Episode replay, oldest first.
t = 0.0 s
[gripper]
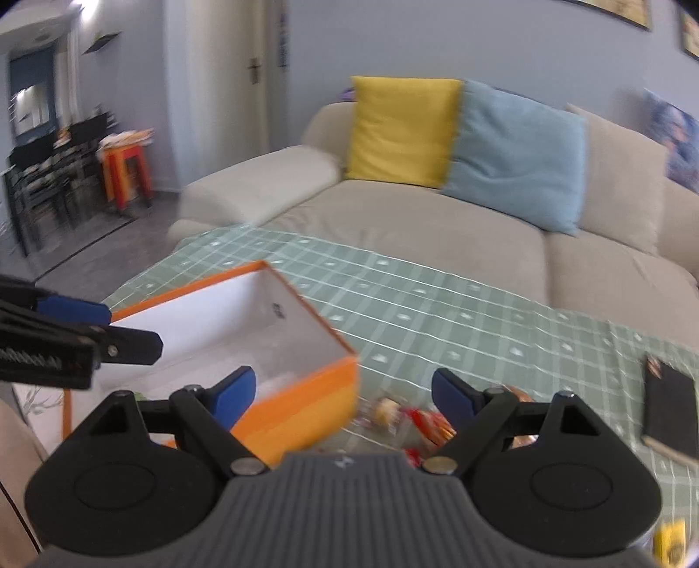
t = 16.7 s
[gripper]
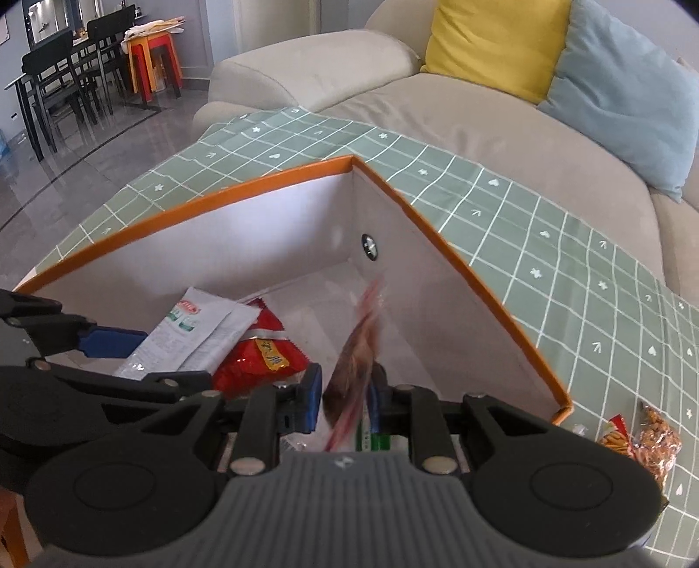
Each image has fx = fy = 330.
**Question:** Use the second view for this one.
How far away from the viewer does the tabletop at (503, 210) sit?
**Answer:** 0.38 metres

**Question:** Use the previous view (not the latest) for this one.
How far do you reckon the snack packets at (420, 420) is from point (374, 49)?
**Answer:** 1.42 metres

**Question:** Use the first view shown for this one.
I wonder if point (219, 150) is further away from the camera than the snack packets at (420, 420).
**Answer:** yes

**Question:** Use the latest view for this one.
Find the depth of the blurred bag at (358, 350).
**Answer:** 0.12 metres

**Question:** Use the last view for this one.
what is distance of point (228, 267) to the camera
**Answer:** 0.24 metres

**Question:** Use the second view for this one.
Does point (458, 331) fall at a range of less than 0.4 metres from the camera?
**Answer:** yes

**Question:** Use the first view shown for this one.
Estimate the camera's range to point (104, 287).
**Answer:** 1.32 metres

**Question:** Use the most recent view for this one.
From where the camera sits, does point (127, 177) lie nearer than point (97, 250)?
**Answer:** no

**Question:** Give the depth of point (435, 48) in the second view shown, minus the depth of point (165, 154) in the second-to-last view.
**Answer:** -1.28 metres

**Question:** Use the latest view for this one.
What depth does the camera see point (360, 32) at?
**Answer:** 0.78 metres

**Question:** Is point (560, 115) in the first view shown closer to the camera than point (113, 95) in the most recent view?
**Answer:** yes

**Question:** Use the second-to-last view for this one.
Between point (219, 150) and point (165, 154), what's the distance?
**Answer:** 0.48 metres

